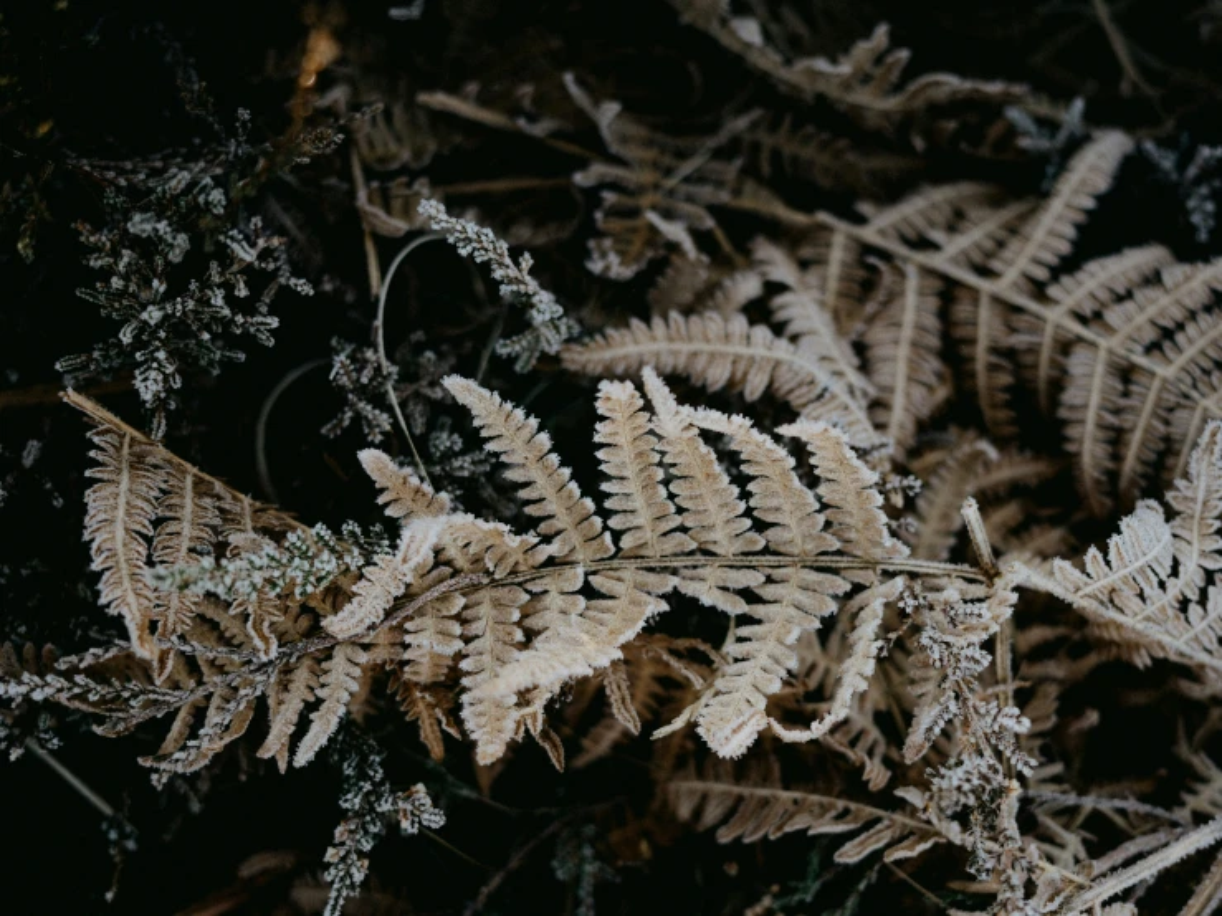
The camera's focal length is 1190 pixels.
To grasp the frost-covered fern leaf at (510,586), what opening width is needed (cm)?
8.1 centimetres.
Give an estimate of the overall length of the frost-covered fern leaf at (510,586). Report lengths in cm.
20.6 centimetres.
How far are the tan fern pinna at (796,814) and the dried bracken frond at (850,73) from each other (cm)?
19.6 centimetres.
